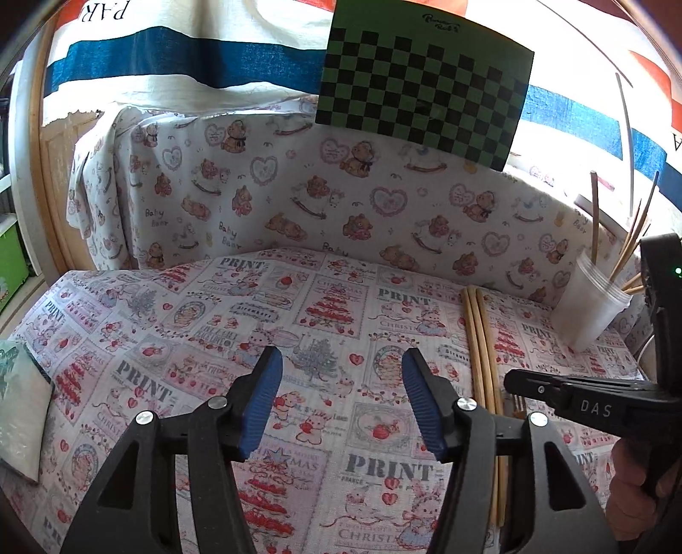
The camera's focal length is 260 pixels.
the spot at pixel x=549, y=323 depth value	0.258 meters
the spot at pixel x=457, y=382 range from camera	0.174 meters
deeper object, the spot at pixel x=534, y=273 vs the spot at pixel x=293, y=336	The spot at pixel x=534, y=273
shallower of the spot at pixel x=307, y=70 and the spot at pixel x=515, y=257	The spot at pixel x=307, y=70
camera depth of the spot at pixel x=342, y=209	0.259 meters
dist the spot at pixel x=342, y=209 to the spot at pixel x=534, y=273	0.251 meters
